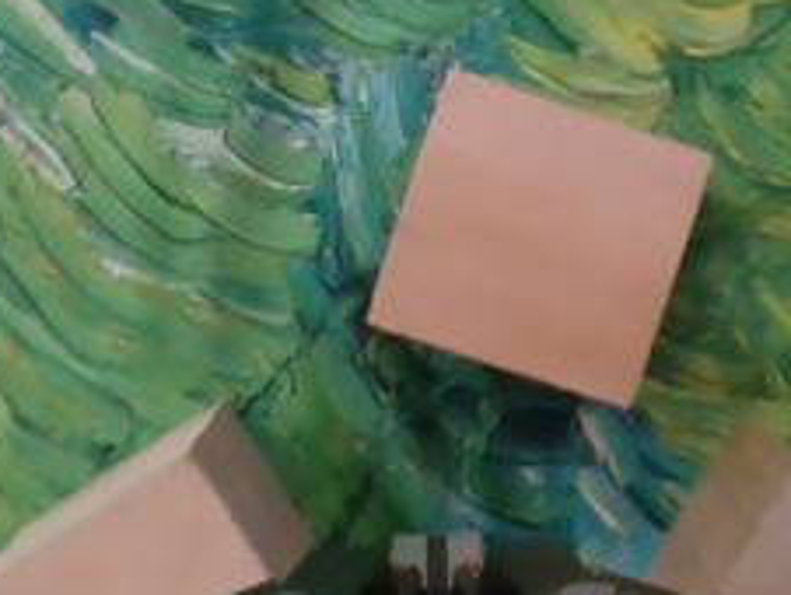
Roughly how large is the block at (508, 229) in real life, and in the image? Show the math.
Physical size ≈ 5.9 cm
Edges: (408, 196), (670, 283)
Size in the image = √((670 − 408)² + (283 − 196)²) = 276 px
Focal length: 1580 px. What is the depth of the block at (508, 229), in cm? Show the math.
Distance from the camera = focal length × physical size / size in the image = 1580 × 5.9 / 276 = 33.8 cm
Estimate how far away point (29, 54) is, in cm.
39.1
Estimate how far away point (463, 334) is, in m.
0.338
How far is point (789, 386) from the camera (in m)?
0.394
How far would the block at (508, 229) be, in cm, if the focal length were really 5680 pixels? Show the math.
Distance from the camera = focal length × physical size / size in the image = 5680 × 5.9 / 276 = 121.4 cm
